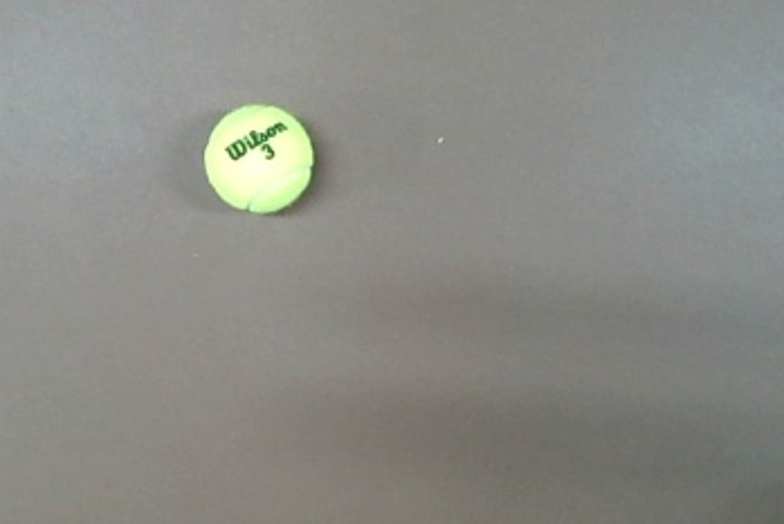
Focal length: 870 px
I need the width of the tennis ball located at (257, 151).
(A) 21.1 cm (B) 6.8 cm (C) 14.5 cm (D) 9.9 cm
(B) 6.8 cm
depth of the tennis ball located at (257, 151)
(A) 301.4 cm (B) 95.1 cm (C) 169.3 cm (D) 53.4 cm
(D) 53.4 cm
